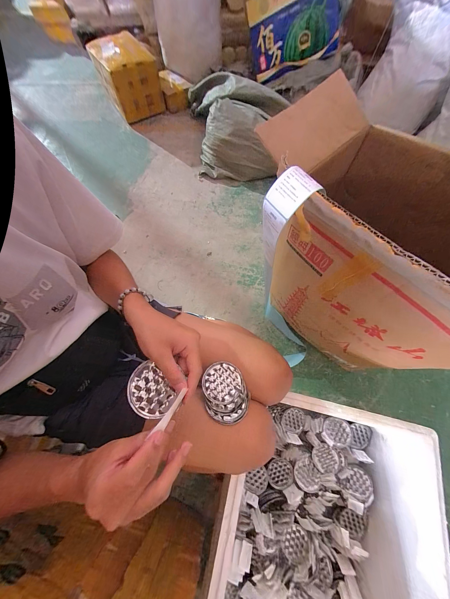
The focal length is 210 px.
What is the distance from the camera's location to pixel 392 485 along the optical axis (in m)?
0.534

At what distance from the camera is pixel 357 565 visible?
57.2 centimetres

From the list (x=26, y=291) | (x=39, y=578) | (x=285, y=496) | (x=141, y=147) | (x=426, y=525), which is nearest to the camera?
(x=26, y=291)

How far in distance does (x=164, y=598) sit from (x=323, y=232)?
0.743m

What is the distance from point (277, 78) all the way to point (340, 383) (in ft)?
4.818

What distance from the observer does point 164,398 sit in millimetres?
296

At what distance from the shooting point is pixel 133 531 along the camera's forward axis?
1.698 feet

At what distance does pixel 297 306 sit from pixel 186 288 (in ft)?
1.607

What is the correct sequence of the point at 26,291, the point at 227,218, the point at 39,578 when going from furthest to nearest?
the point at 227,218, the point at 39,578, the point at 26,291

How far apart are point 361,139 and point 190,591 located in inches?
40.19

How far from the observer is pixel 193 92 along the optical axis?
1.240 meters

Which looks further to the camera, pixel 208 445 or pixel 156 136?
pixel 156 136

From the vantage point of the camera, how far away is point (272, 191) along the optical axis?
0.983ft

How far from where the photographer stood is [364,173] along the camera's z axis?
0.558 meters

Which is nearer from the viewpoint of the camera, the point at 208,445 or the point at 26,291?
the point at 26,291

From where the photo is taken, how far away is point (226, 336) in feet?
1.512

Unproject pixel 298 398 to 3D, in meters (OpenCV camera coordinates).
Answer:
(0.180, 0.241, 0.514)

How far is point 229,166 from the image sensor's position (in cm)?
113.9

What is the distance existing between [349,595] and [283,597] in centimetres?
15.9

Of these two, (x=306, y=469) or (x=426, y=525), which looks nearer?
(x=426, y=525)

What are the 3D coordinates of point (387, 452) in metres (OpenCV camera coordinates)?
(0.442, 0.418, 0.576)

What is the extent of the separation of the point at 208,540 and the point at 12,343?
83.7cm

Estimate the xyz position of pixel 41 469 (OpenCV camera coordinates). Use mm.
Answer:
(-260, 241, 300)
